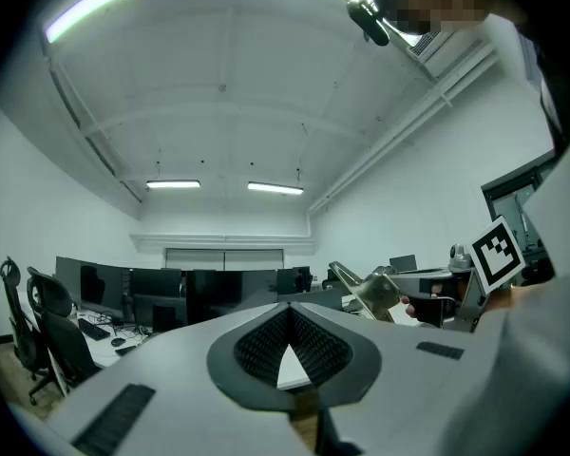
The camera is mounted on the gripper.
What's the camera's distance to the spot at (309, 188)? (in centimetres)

394.1 centimetres

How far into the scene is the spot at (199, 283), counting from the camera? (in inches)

23.8 inches

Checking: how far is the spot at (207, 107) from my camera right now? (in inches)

63.4 inches

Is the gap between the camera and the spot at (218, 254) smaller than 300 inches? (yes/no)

yes

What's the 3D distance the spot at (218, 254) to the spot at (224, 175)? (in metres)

2.216 metres

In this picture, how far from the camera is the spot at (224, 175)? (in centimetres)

309.2 centimetres

